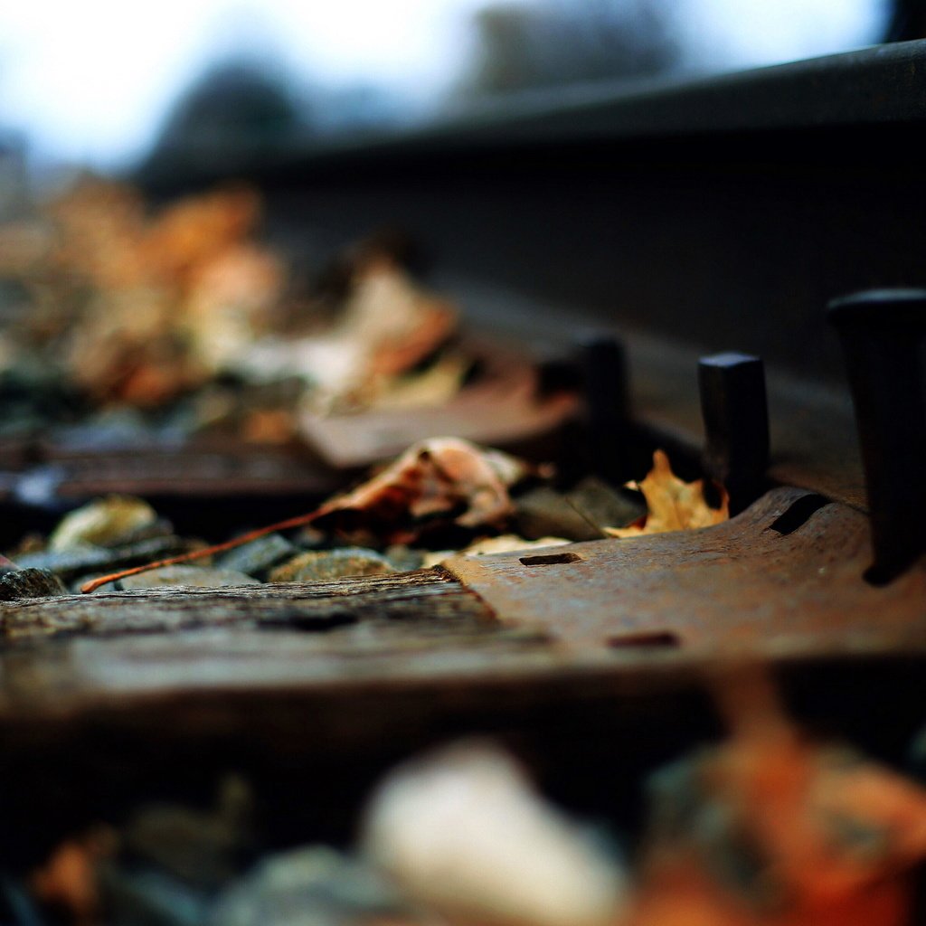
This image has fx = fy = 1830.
(1) Compare the depth of the railroad spike at pixel 735,424 and the hole in metal plate at pixel 647,641; which is closer to the camera?
Solution: the hole in metal plate
(2) How far from the camera would you say the brown fallen leaf at pixel 399,500 is? No need to be exact.
Solution: about 63 centimetres
(3) How far away does the point at 498,728 sit from the point where this was shot? No need to be exact.
Solution: about 42 centimetres
(4) Work out how far the point at 177,725 is from the camera's viewpoint. No need to be exact.
Solution: about 41 centimetres
(5) is the point at 571,167 more distant from the lens than the point at 513,526
Solution: yes
(6) distance from the brown fallen leaf at pixel 399,500 to the railroad spike at pixel 735,424? No need to be exact.
Solution: about 13 centimetres
